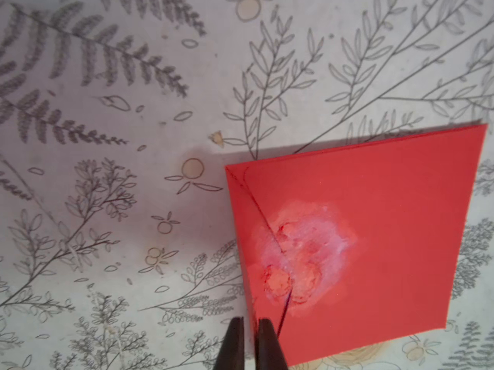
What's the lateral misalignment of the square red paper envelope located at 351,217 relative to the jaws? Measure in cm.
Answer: The left/right gap between the gripper fingers and the square red paper envelope located at 351,217 measures 4.0 cm to the right.
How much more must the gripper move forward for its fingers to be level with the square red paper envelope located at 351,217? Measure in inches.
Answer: Along where the gripper points, the separation between its tips and the square red paper envelope located at 351,217 is 1.2 in.
